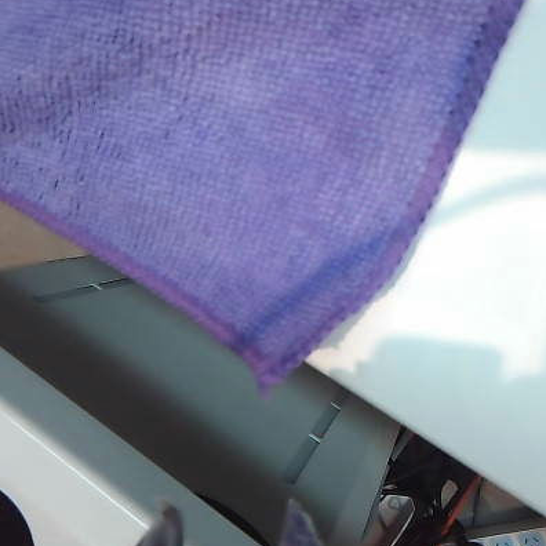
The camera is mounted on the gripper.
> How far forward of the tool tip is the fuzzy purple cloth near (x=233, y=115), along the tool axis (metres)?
0.078
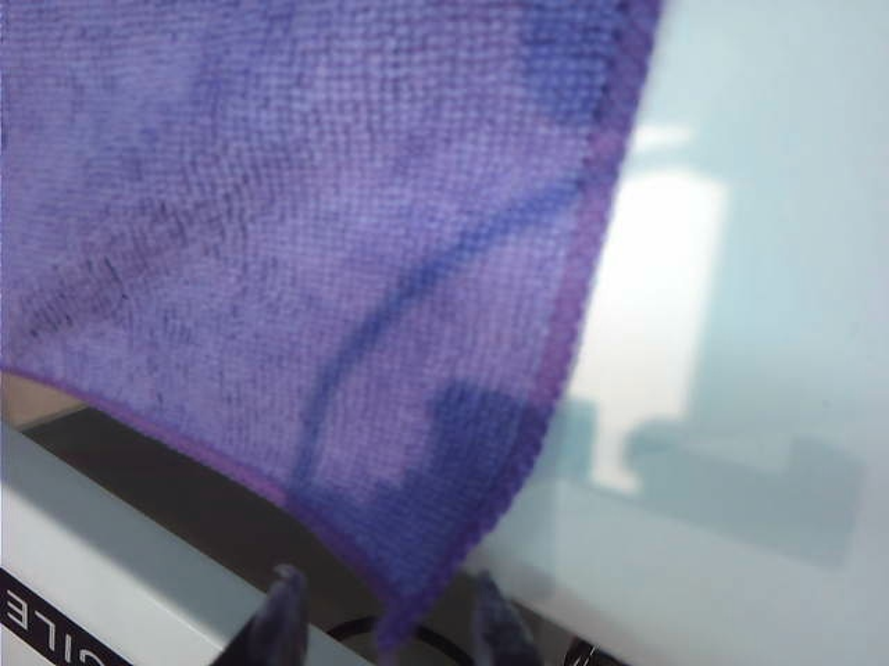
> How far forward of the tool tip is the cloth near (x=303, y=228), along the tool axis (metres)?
0.041
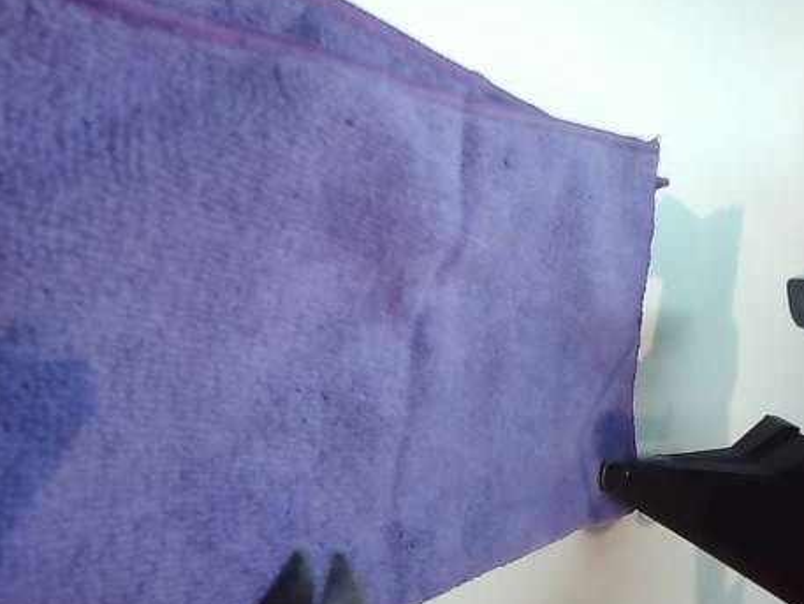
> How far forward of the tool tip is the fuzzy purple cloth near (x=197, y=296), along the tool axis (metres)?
0.060
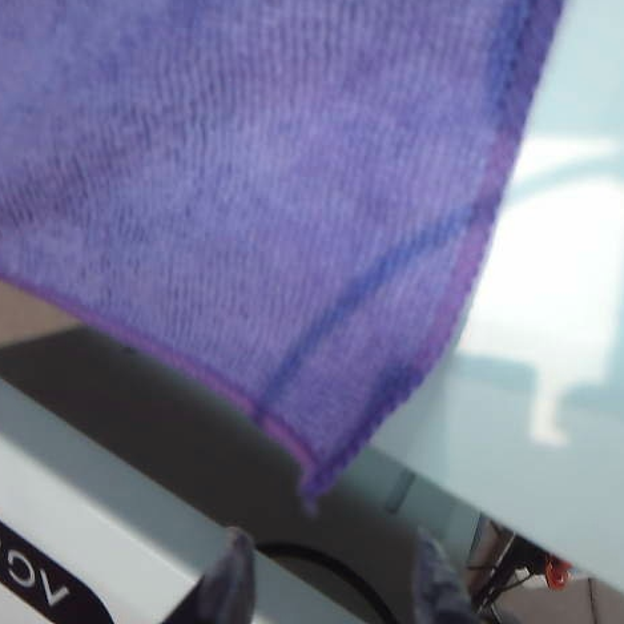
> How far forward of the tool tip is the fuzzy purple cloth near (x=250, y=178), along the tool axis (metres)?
0.057
